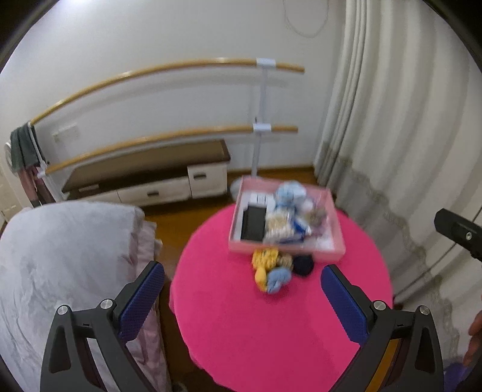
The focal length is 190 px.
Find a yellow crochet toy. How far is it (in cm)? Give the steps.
Location: (263, 261)
Opposite edges: (259, 288), (266, 248)
Span in the image = sqrt((266 - 259)**2 + (288 - 248)**2) = 41 px
Actual span ~ 10.3 cm
Distance from the camera = focal length * actual span / span in the image = 190 * 10.3 / 41 = 47.7 cm
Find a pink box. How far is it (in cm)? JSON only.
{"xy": [322, 195], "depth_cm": 63.4}
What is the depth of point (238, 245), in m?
0.504
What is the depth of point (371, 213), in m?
1.255
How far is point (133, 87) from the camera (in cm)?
101.7
